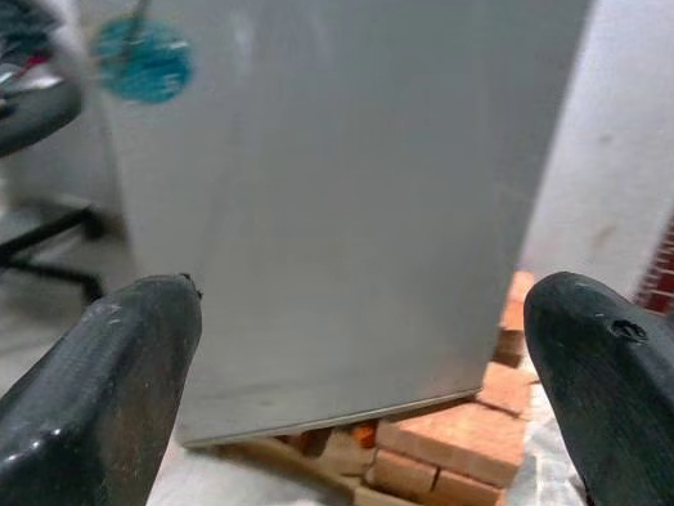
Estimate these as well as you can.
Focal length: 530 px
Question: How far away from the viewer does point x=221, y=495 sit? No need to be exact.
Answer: Around 88cm.

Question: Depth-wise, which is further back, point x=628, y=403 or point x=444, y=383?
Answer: I'd go with point x=444, y=383.

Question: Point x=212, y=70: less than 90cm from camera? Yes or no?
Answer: yes

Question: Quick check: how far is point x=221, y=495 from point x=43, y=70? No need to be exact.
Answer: Straight line: 94cm.

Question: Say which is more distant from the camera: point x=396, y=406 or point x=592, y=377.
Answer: Point x=396, y=406 is the farther one.

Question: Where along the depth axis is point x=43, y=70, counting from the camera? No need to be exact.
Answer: About 112cm from the camera.

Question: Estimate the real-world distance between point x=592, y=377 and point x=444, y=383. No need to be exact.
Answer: Roughly 76cm in a straight line.

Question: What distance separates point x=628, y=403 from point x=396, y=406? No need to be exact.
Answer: About 76cm apart.

